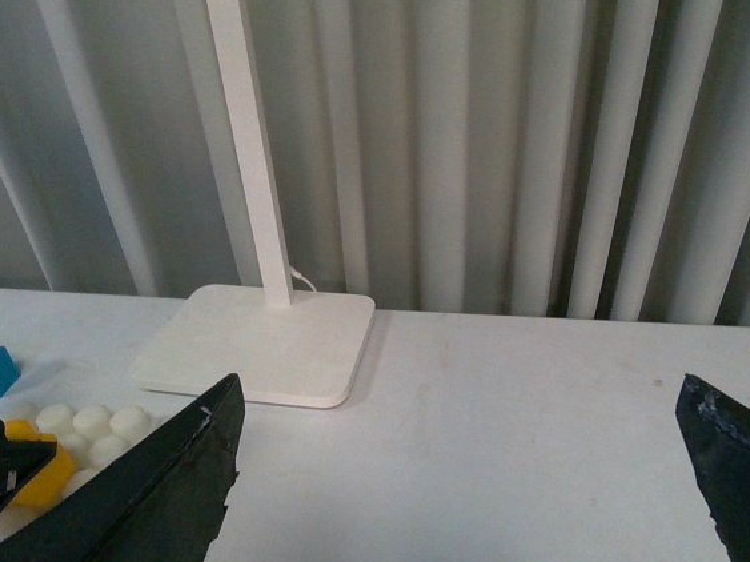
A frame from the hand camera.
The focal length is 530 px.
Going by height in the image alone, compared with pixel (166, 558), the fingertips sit higher.
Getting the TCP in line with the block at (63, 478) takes 241 millimetres left and 232 millimetres down.
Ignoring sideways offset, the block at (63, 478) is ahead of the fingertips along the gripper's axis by 160 millimetres.
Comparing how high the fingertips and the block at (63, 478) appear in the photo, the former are higher.
